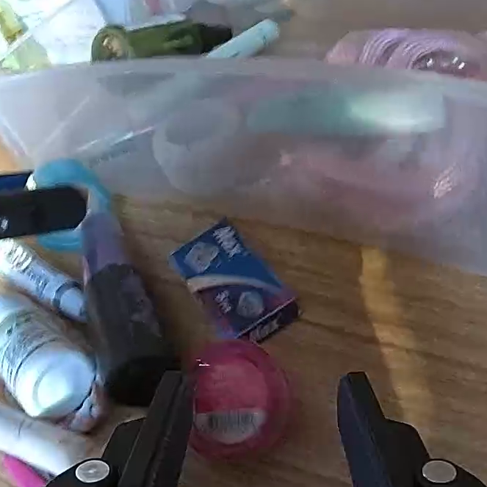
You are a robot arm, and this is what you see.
Question: If the robot finishes with the white bottle located at [35, 353] and moves on to the purple-black tube, is its sideways motion in the image to the left or right?
Answer: right

Question: If the purple-black tube were pulled directly toward the white bottle located at [35, 353], would it move to the right or left in the image?
Answer: left

